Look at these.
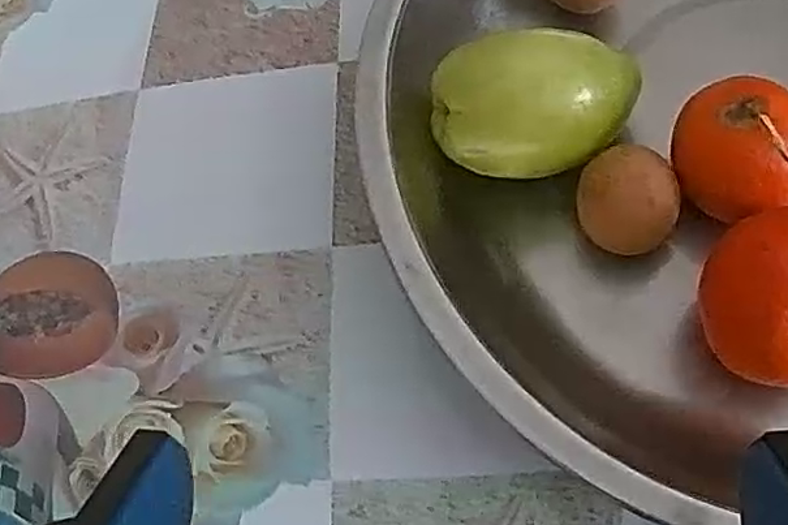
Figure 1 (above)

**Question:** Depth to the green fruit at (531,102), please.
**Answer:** 18.7 centimeters

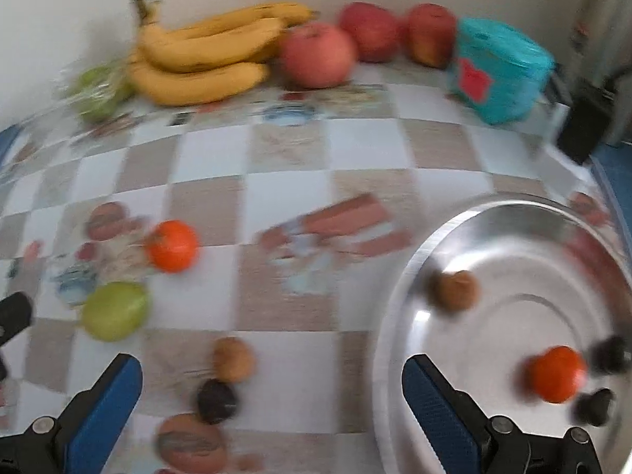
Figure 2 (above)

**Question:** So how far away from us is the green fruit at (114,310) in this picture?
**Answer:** 18.9 centimeters

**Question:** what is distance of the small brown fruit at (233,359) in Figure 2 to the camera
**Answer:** 17.1 centimeters

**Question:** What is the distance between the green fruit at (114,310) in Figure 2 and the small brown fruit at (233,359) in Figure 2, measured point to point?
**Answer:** 8.5 centimeters

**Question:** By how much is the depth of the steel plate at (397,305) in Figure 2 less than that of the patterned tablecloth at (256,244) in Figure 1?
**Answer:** 5.3 centimeters

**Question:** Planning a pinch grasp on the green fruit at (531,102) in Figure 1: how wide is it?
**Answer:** 5.0 centimeters

